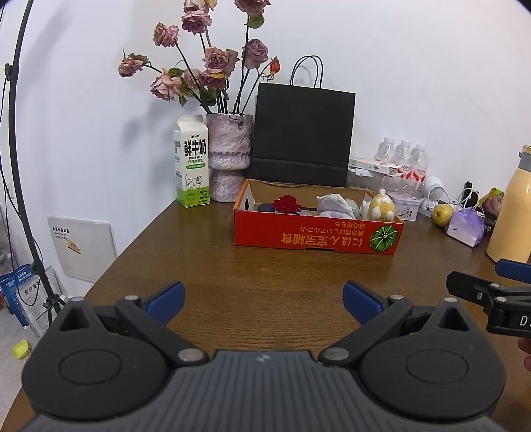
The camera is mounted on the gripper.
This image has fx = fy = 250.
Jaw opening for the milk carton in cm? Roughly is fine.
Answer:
around 9 cm
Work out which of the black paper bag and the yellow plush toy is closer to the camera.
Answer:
the yellow plush toy
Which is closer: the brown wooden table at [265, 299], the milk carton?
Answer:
the brown wooden table
